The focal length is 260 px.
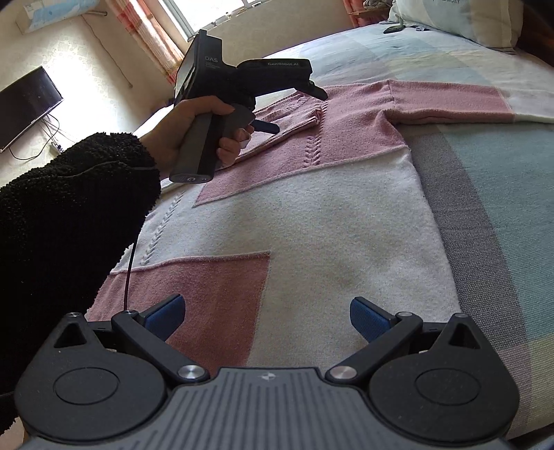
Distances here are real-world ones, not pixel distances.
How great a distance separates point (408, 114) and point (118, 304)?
1.429 feet

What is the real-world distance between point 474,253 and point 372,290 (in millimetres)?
85

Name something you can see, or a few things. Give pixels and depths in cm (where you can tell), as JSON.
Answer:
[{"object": "wall television", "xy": [28, 104]}, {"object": "patchwork bedspread", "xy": [484, 194], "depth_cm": 16.3}]

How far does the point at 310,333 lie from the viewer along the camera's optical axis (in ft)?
0.54

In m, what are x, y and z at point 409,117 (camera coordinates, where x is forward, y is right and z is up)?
(0.250, 0.167, 0.144)

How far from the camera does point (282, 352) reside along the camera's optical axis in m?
0.17

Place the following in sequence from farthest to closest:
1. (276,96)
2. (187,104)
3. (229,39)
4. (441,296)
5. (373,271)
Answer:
(229,39), (276,96), (187,104), (373,271), (441,296)

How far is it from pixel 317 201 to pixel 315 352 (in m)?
0.14

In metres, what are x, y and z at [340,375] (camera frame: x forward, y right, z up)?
(0.055, 0.018, -0.034)

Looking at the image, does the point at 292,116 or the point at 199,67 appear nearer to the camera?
the point at 199,67

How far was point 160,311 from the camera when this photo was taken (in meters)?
0.11

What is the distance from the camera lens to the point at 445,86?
27.7 centimetres

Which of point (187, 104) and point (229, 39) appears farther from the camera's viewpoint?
point (229, 39)

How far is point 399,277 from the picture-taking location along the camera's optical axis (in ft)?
0.53

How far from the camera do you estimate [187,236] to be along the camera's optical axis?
1.018 ft

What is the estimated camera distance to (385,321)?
0.09 m

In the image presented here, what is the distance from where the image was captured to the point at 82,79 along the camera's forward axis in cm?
157.4

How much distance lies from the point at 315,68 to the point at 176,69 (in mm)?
2200
